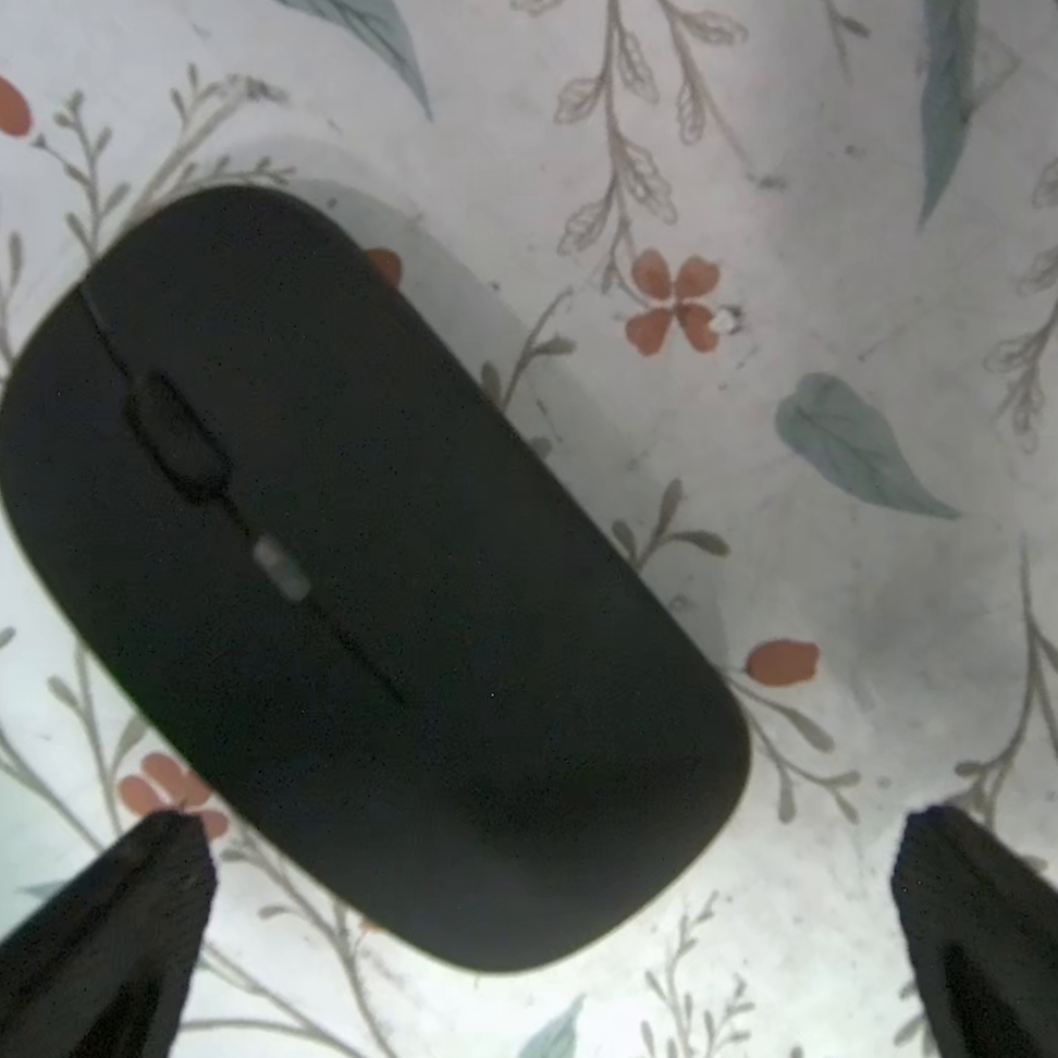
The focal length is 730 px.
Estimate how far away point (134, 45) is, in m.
0.097
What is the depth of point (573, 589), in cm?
9.1
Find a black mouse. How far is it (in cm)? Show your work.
Position in the image: (308, 546)
Edges: (84, 280), (622, 919)
Size in the image = sqrt((622 - 84)^2 + (919 - 280)^2) = 835 px
Physical size ≈ 10.6 cm
Distance from the camera = focal length * physical size / size in the image = 730 * 10.6 / 835 = 9.3 cm
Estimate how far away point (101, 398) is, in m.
0.085
